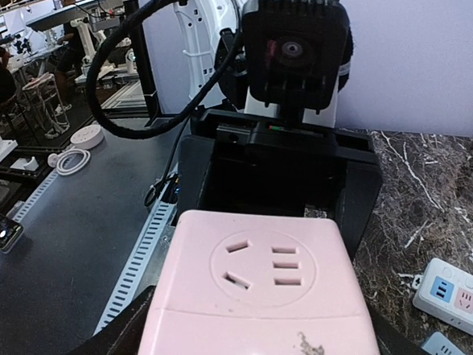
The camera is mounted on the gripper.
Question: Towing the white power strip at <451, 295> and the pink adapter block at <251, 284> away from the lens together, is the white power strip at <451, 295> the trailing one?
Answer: no

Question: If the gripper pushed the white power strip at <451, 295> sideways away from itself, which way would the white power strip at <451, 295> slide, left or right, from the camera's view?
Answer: right

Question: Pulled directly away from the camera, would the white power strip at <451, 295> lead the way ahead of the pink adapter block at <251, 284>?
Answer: yes

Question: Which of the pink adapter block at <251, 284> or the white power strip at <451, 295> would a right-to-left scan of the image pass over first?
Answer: the white power strip

